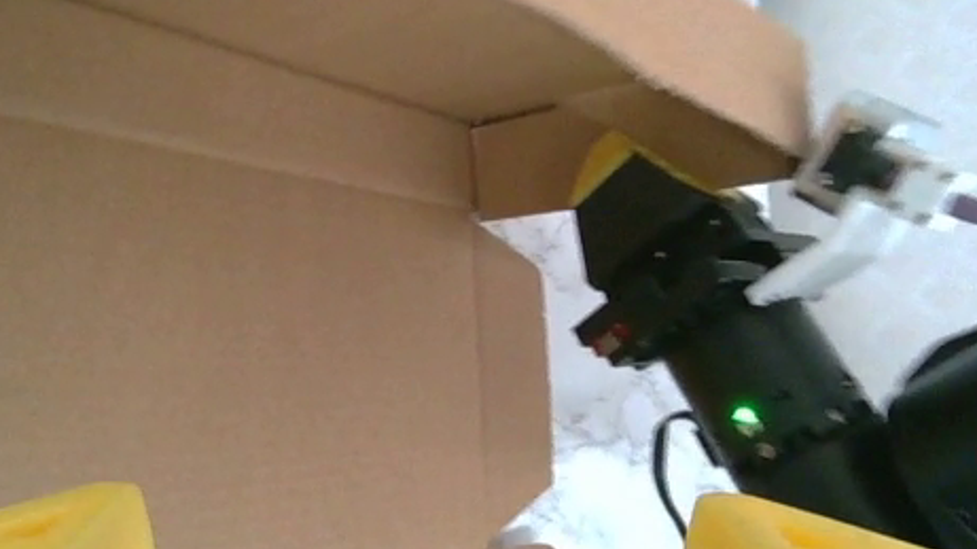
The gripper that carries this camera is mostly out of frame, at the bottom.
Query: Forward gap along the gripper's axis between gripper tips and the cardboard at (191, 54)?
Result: 23.4 centimeters
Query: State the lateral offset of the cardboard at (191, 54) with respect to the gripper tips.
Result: left by 8.6 centimeters
